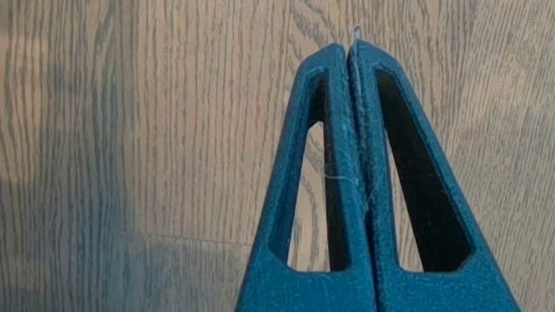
Point (17, 37) appears at a camera distance of 48 cm.
By my estimate, point (250, 47) is 46 cm from the camera.
Relative to the camera, point (148, 183) sits at a depth of 52 cm.
